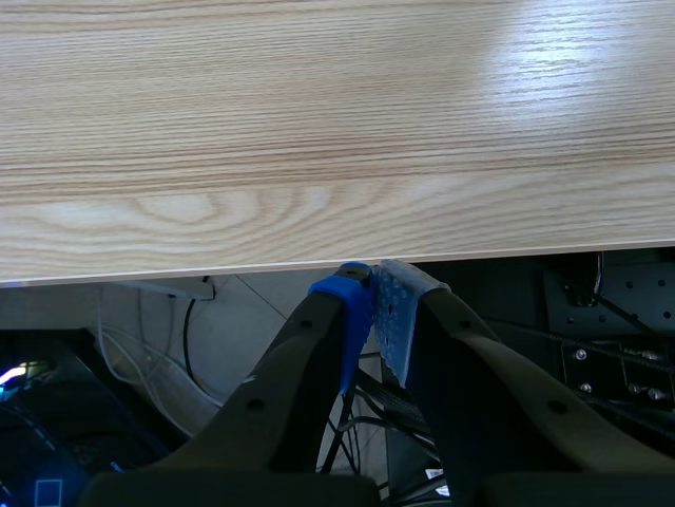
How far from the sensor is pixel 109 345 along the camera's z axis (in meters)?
0.901

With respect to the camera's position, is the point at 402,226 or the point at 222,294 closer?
the point at 402,226

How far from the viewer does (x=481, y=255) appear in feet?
0.591

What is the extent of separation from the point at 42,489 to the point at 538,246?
85.9cm

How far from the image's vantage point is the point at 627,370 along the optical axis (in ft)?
1.174

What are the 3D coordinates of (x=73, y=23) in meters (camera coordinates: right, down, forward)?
(-0.131, -0.117, 0.200)

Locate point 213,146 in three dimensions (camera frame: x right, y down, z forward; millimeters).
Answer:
(-58, -53, 189)

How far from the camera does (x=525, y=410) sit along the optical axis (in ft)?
0.211

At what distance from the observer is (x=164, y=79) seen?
19.5 centimetres

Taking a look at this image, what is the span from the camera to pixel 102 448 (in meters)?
0.769

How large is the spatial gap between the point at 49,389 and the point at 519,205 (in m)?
0.922

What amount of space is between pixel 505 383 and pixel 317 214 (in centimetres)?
12.7

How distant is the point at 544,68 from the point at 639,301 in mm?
297

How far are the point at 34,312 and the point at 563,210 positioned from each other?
1.092m

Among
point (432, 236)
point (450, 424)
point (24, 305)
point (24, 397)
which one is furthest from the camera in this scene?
point (24, 305)

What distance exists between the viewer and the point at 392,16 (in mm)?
196

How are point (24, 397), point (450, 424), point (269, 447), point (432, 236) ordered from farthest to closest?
point (24, 397) → point (432, 236) → point (450, 424) → point (269, 447)

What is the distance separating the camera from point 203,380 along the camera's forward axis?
2.914 feet

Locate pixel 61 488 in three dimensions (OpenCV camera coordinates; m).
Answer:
(-0.465, 0.376, 0.683)

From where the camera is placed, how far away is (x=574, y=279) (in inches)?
15.24

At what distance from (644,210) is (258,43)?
19.1 centimetres

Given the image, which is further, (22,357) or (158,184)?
(22,357)

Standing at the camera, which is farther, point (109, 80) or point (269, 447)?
point (109, 80)
